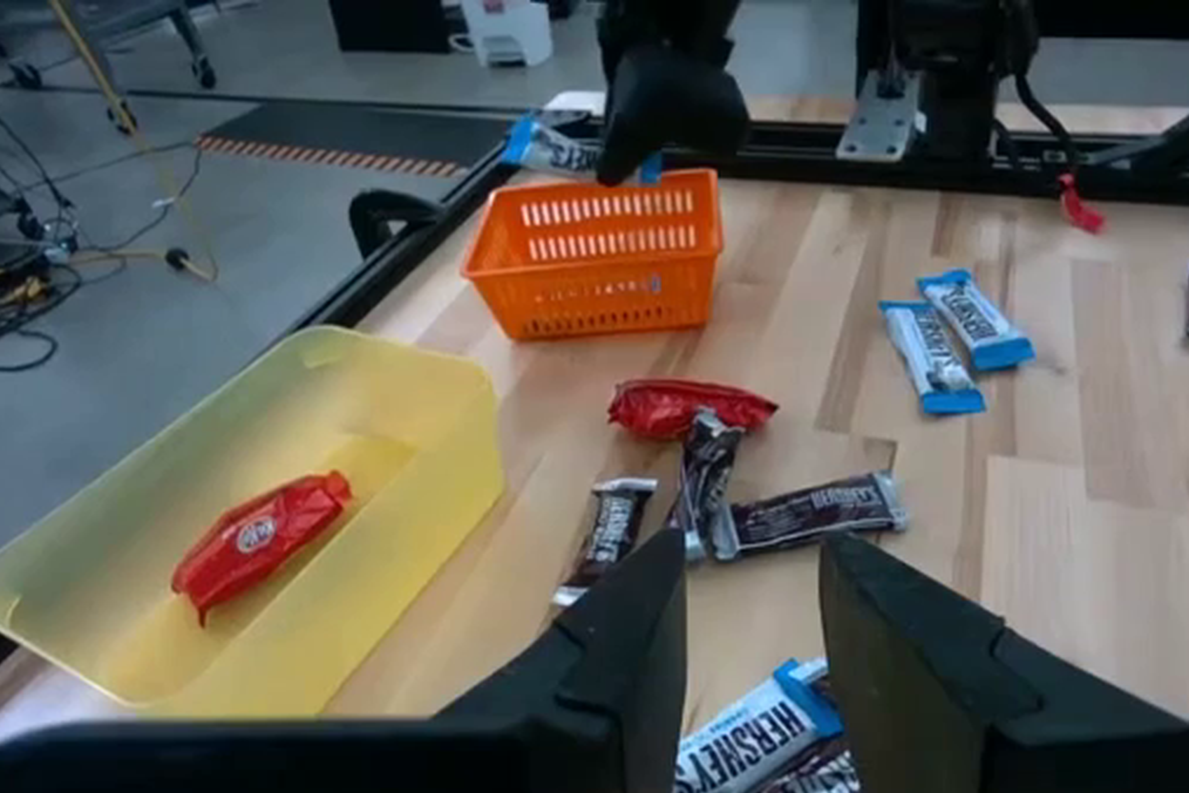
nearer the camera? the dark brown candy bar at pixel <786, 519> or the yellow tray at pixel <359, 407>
dark brown candy bar
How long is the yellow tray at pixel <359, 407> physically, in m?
0.207
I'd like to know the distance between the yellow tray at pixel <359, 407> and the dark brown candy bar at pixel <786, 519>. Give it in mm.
237
